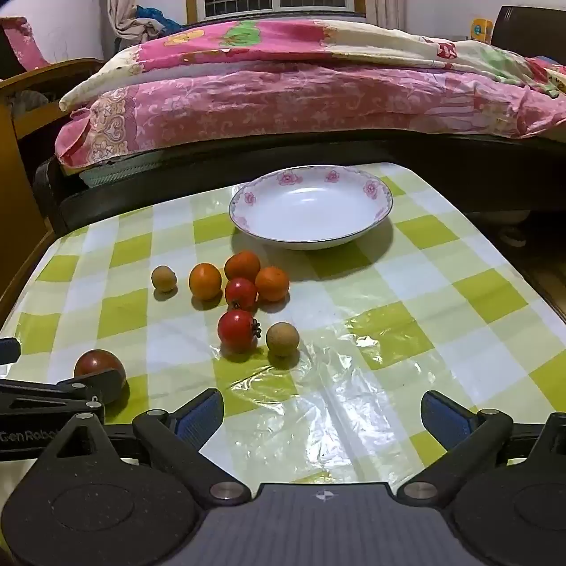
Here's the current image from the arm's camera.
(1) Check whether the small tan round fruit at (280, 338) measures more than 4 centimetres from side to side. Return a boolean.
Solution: False
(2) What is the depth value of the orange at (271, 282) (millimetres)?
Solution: About 275 millimetres
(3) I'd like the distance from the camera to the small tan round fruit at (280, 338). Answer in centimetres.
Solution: About 23.5 centimetres
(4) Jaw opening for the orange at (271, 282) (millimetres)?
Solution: About 28 millimetres
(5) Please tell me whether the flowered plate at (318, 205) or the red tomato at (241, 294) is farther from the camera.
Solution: The flowered plate
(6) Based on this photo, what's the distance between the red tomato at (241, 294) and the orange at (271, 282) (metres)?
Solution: About 0.027 metres
